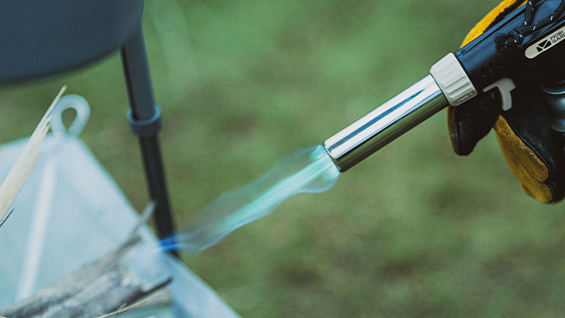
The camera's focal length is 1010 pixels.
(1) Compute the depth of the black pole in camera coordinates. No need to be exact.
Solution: About 68 cm
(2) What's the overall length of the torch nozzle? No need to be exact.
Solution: About 7 cm
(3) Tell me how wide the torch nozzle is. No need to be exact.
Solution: About 2 cm
